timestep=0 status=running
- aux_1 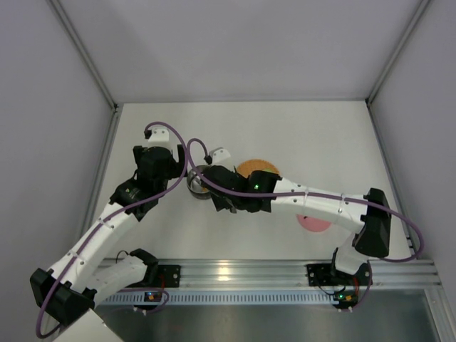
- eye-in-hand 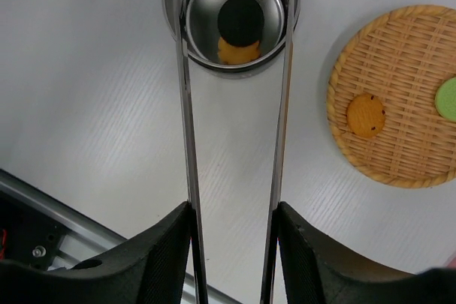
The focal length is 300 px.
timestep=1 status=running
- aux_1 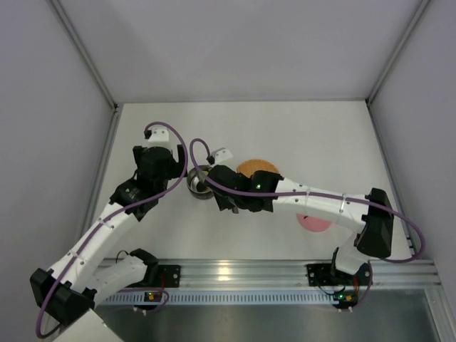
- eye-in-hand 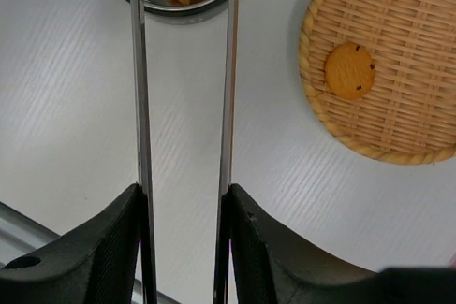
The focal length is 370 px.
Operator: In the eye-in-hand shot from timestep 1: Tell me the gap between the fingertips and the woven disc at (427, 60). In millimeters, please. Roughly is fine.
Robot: about 252 millimetres
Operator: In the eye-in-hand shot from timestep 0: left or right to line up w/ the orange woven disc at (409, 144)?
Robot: right
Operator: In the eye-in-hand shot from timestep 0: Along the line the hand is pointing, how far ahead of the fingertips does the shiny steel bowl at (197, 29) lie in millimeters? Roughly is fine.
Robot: about 223 millimetres
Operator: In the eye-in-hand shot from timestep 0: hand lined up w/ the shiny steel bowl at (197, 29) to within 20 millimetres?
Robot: no
